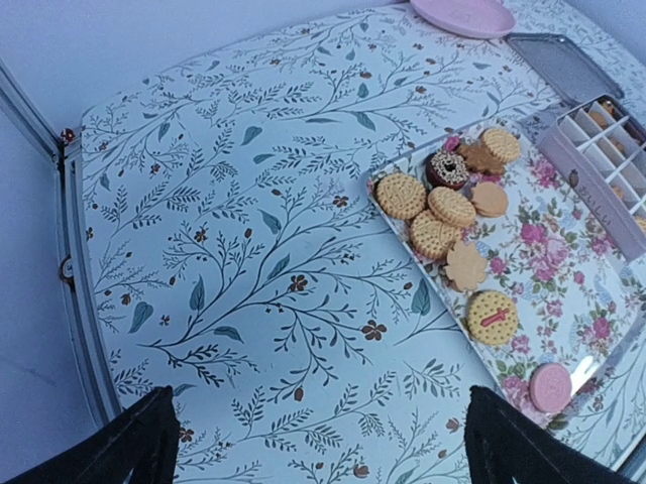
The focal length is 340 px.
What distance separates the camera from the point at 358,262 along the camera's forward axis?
0.300 meters

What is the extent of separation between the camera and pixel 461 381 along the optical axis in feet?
0.819

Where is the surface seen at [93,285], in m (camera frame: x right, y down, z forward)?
(-0.231, 0.050, 0.297)

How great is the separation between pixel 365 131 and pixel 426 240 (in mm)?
148

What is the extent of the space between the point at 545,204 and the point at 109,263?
46.4 centimetres

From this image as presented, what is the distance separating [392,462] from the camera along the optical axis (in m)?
0.225

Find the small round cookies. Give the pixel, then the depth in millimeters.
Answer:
[434,237], 292 millimeters

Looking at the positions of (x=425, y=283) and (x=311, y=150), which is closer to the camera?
(x=425, y=283)

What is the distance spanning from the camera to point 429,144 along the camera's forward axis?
349mm

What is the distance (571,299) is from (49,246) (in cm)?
59.7

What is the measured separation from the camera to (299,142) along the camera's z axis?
0.364 m

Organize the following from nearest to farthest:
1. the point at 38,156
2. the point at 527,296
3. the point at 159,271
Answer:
the point at 527,296
the point at 159,271
the point at 38,156

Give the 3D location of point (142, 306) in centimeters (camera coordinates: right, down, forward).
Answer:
(-16.4, 6.4, 28.7)

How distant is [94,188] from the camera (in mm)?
351

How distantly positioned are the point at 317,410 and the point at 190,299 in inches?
5.72

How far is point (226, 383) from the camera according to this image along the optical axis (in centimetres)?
25.7

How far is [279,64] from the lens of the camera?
1.411 feet

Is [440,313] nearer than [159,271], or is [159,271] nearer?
[440,313]
